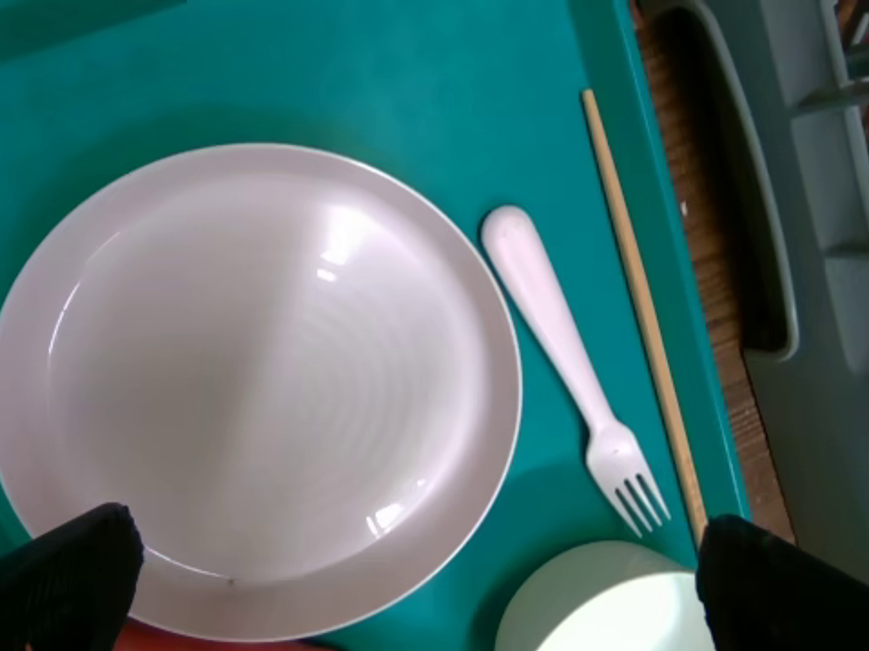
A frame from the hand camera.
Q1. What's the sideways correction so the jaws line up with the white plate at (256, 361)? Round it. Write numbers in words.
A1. six centimetres to the left

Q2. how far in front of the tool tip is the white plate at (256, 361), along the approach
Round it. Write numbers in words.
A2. twelve centimetres

